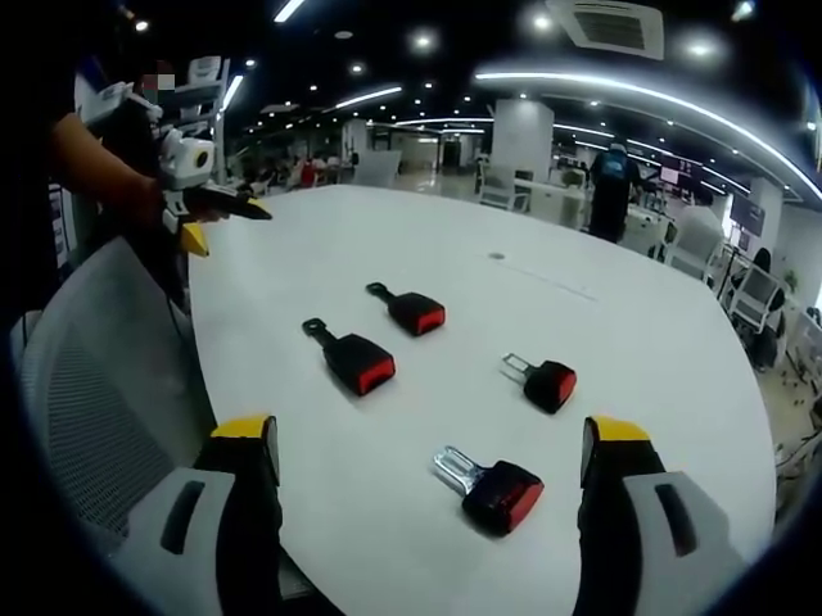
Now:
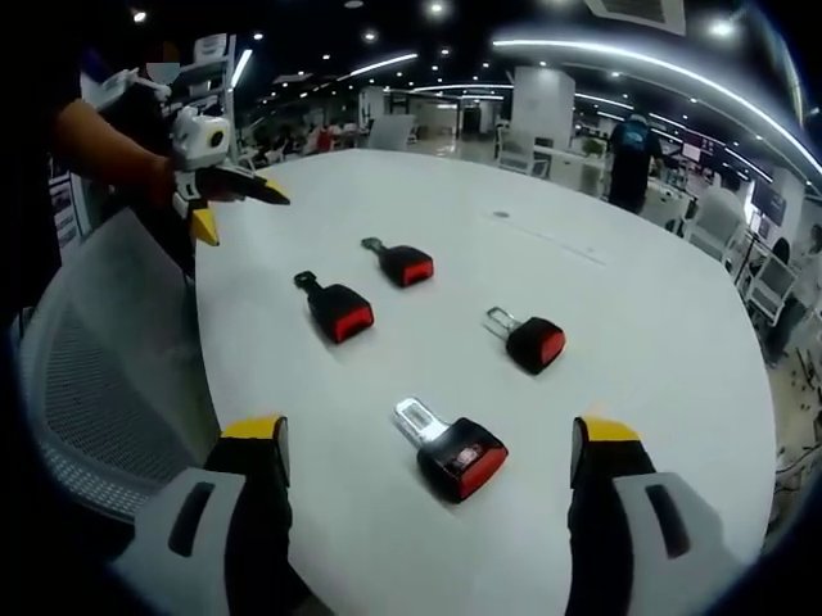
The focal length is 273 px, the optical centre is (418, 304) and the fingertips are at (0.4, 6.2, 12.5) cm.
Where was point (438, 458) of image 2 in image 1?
[484, 499]
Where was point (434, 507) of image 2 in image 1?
[481, 542]
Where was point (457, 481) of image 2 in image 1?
[506, 517]
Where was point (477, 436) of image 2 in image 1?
[516, 476]
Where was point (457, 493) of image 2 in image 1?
[505, 527]
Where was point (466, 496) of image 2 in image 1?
[512, 528]
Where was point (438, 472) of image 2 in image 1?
[485, 512]
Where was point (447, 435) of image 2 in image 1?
[488, 478]
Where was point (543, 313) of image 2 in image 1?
[554, 356]
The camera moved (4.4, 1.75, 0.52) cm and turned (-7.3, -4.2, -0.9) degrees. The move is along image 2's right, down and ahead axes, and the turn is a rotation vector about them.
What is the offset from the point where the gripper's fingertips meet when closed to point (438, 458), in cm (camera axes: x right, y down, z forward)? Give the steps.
Same point in image 1: (484, 499)
Lens distortion: too large to triangulate
Estimated depth ≈ 15.8 cm
Right of the camera ≈ 1.3 cm
Down from the camera ≈ 10.1 cm
Offset = (right, down, depth) − fingertips = (1.3, 10.1, 15.8) − (0.4, 6.2, 12.5) = (0.9, 3.9, 3.3) cm
Would the fingertips close on that exact spot? no
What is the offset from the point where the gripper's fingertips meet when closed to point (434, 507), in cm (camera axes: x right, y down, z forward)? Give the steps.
Same point in image 1: (481, 542)
Lens distortion: too large to triangulate
Estimated depth ≈ 15.0 cm
Right of the camera ≈ 1.1 cm
Down from the camera ≈ 14.1 cm
Offset = (right, down, depth) − fingertips = (1.1, 14.1, 15.0) − (0.4, 6.2, 12.5) = (0.7, 7.9, 2.5) cm
Would the fingertips close on that exact spot? no
